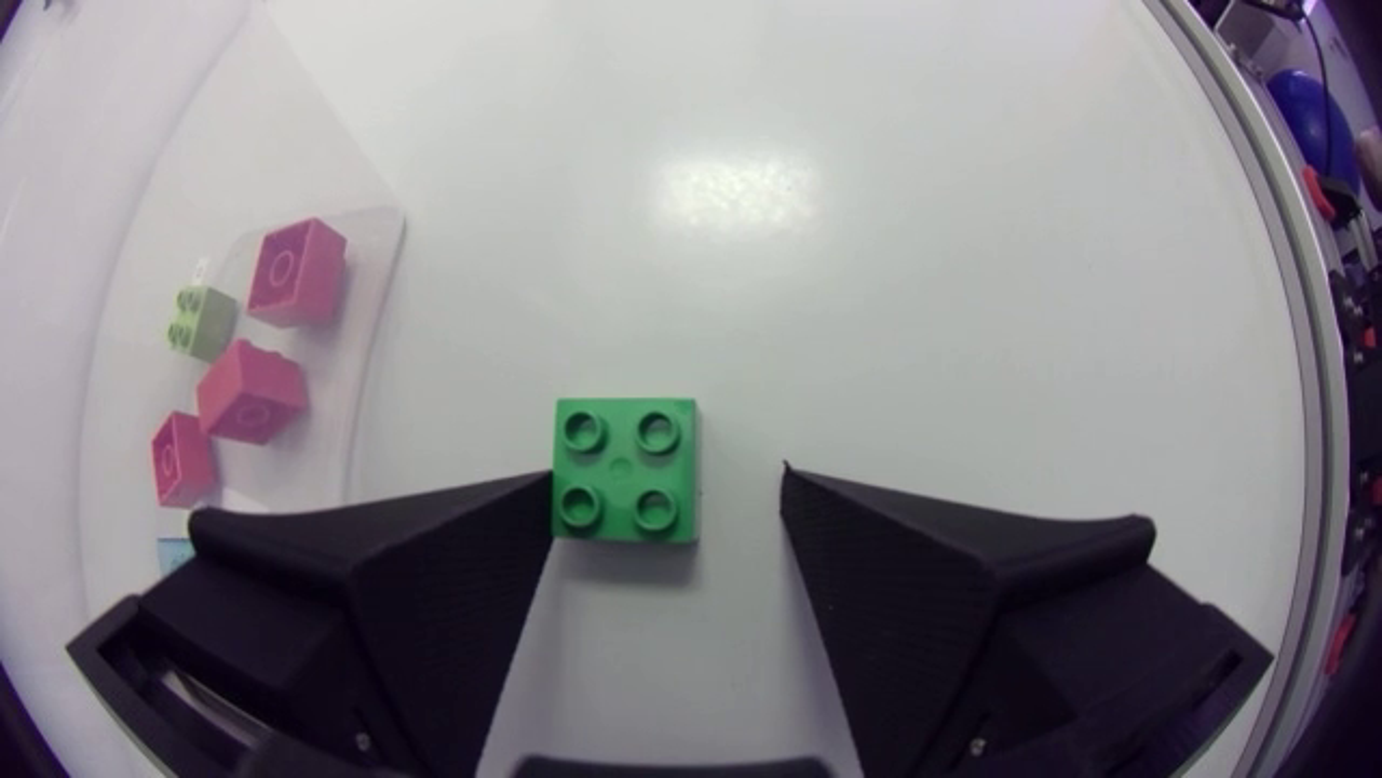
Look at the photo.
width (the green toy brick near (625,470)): 3.1 cm
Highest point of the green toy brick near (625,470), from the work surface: 2.3 cm
